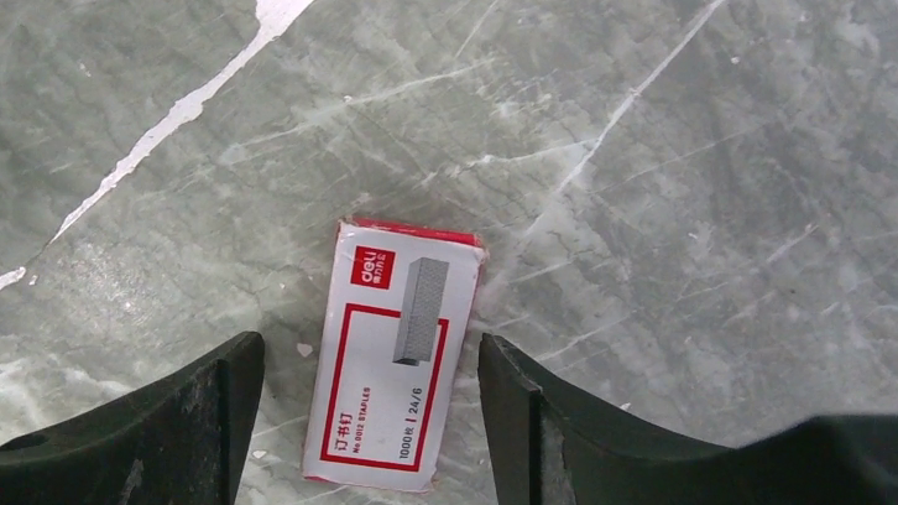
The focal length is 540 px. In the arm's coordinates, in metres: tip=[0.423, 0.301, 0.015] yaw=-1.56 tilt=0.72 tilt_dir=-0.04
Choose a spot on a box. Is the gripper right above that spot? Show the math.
Box: pixel (405, 279)
Where the gripper would land: (370, 344)
Offset right in the picture ~ 0.009 m
Offset up in the picture ~ 0.019 m
Picture right, in the arm's axes = (cos(yaw), sin(yaw)) = (cos(-1.56), sin(-1.56)) = (0.011, -1.000)
Picture up, in the arm's axes = (-sin(yaw), cos(yaw)) = (1.000, 0.011)
Move = offset right * picture right + offset up * picture up = 0.009 * (0.011, -1.000) + 0.019 * (1.000, 0.011) = (0.019, -0.009) m
Goal = tip + move = (0.423, 0.301) + (0.019, -0.009) = (0.442, 0.292) m
Length of the move = sqrt(0.019**2 + (-0.009)**2) = 0.021 m
Lined up (within 0.02 m)? 0.021 >= 0.02, so no
